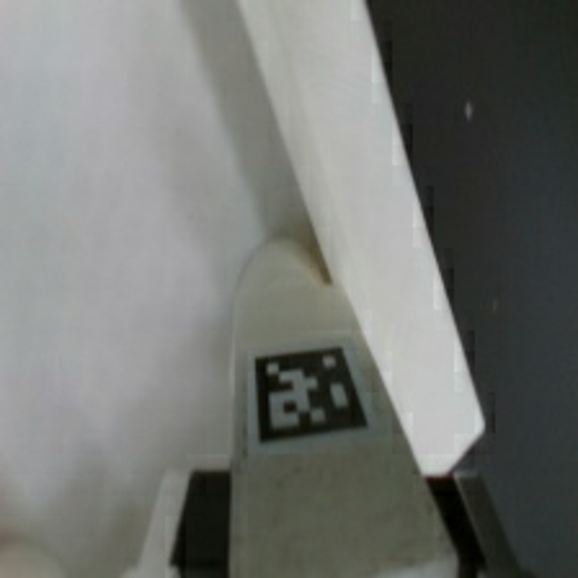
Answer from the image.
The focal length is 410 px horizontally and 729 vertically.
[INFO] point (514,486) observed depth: 16.8 cm
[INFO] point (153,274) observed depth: 13.6 cm
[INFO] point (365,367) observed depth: 8.1 cm
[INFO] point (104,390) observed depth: 14.1 cm
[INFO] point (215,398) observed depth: 14.5 cm
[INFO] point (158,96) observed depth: 12.6 cm
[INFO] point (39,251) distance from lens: 13.1 cm
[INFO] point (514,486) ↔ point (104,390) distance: 16.1 cm
